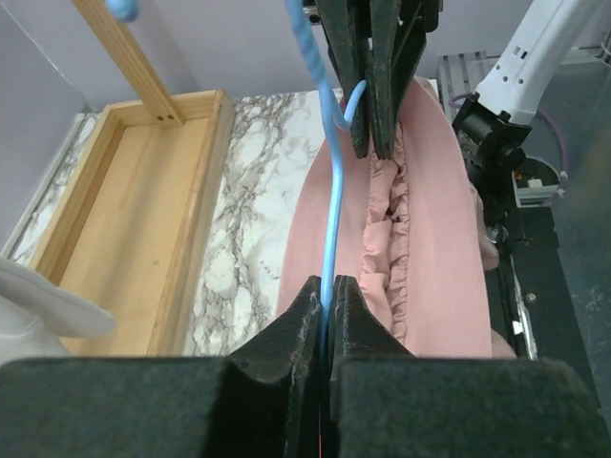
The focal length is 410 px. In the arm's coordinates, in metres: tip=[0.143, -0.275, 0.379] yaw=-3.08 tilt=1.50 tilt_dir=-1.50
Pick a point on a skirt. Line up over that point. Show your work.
Skirt: pixel (435, 239)
Where the gripper would land: (399, 447)
Gap right in the image ≈ 0.043 m
Gap up in the image ≈ 0.053 m
Image right, in the arm's axes = (cos(yaw), sin(yaw)) = (cos(-3.08), sin(-3.08)) = (-0.998, -0.062)
Image up, in the arm's axes = (-sin(yaw), cos(yaw)) = (0.062, -0.998)
Move = gap right × image right + gap up × image up = 0.043 × (-0.998, -0.062) + 0.053 × (0.062, -0.998) = (-0.040, -0.056) m
Goal = tip + move = (0.143, -0.275) + (-0.040, -0.056) = (0.103, -0.331) m
Distance to move = √((-0.040)² + (-0.056)²) = 0.069 m
Lined up to begin with (within 0.02 m)? 0.069 ≥ 0.02, so no
